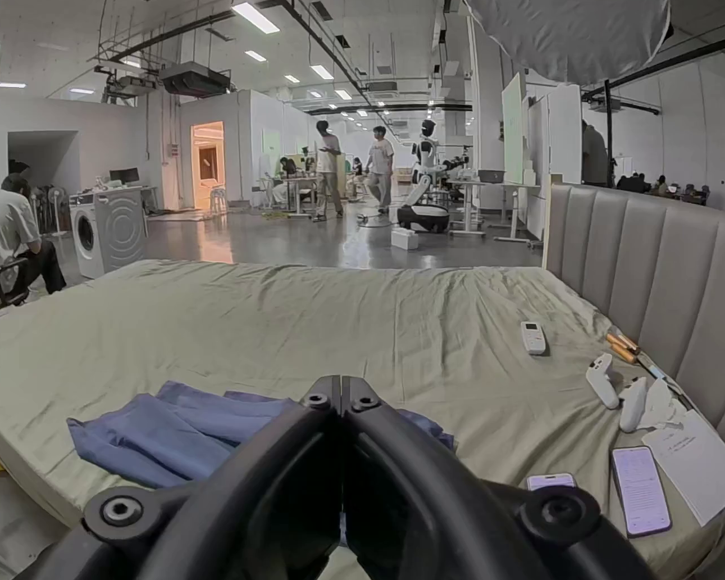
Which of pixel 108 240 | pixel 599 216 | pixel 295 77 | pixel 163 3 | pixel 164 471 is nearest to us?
pixel 164 471

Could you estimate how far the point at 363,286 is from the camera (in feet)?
3.54

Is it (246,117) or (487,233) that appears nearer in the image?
(487,233)

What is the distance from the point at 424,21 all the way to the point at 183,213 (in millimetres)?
7680

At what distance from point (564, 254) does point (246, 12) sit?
5051 mm

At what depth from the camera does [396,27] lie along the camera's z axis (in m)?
6.25

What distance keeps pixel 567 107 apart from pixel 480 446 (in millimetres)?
3119

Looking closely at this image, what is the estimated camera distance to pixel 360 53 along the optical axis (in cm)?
709.6

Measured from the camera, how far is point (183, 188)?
709.9cm

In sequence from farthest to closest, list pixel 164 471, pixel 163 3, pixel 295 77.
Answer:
pixel 295 77 > pixel 163 3 > pixel 164 471

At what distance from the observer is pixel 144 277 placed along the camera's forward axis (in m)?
1.14

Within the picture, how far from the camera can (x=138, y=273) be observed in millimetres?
1202

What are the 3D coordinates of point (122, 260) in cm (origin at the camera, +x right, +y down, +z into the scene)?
(-225.1, -20.4, 242.2)

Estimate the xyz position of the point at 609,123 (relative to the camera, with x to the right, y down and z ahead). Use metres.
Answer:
(1.194, -0.723, 1.068)

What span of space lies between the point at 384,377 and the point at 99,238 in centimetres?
284.6

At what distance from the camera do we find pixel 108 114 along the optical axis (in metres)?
5.26

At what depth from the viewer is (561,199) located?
3.246 ft

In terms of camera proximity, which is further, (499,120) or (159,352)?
(499,120)

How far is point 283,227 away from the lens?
5.00 metres

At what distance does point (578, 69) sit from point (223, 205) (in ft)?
23.94

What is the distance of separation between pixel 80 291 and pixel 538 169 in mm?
4446

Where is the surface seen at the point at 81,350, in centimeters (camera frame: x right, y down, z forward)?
(-70.8, 18.6, 59.8)

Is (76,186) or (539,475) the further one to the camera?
(76,186)
